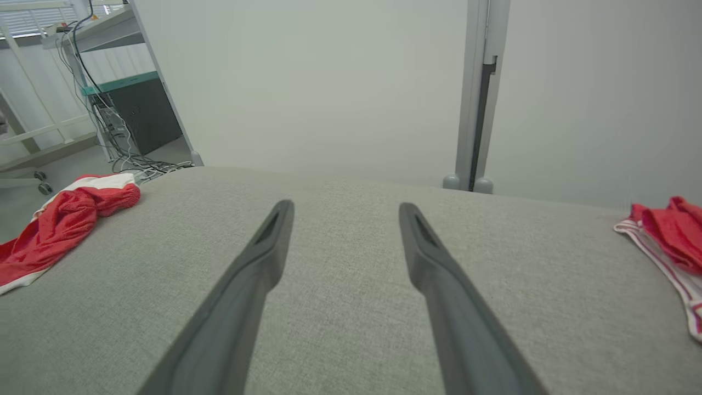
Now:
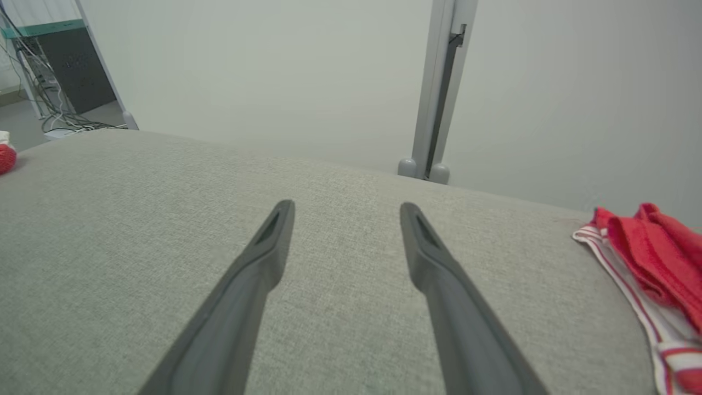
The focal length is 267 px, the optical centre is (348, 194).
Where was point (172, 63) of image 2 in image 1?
[237, 108]
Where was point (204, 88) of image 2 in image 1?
[264, 127]
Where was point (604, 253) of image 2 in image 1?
[642, 240]
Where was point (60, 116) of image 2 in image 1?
[128, 158]
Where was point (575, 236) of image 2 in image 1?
[615, 228]
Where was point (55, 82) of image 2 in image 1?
[123, 129]
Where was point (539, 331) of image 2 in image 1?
[592, 296]
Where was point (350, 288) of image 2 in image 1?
hidden
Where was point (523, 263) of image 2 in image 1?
[573, 250]
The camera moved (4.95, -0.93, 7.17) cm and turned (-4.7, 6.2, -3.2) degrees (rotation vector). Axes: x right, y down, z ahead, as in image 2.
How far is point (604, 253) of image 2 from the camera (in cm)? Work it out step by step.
In image 1: (642, 240)
Lens distortion: too large to triangulate
Depth by eye: about 20.6 cm
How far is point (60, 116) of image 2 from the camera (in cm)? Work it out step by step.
In image 1: (128, 158)
Lens distortion: too large to triangulate
Depth by eye: about 151.8 cm
